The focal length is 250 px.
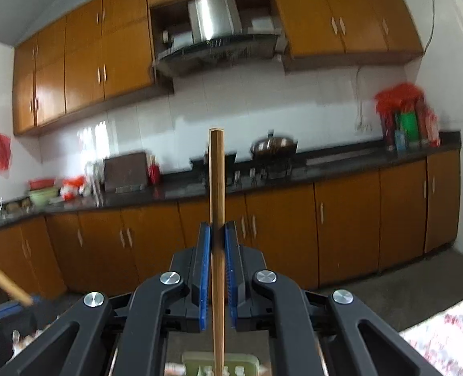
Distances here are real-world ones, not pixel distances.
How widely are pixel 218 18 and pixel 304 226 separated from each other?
141.8 centimetres

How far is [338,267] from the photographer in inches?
52.02

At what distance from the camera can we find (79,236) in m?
1.447

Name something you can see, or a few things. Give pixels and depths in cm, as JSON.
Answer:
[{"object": "square-ended brown wooden chopstick", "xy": [217, 228], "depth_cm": 11.7}]

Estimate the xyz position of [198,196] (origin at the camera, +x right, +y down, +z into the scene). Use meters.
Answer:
(-0.176, 0.043, 1.311)

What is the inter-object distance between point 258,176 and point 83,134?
5.383 feet

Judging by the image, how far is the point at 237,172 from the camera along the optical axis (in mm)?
1506

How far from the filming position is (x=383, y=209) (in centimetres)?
123.1

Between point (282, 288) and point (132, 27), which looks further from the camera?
point (132, 27)

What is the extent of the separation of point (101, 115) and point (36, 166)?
0.939 metres

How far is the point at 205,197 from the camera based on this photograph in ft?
4.290

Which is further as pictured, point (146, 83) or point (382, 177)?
point (146, 83)

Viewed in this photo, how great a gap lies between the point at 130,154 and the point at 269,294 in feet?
6.430

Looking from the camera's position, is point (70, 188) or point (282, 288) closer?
point (282, 288)

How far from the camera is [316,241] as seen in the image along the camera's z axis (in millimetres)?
1302

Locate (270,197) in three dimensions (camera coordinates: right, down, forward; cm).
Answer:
(20.2, 4.9, 128.0)

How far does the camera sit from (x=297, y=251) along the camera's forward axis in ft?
4.337

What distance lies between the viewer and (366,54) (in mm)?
1330
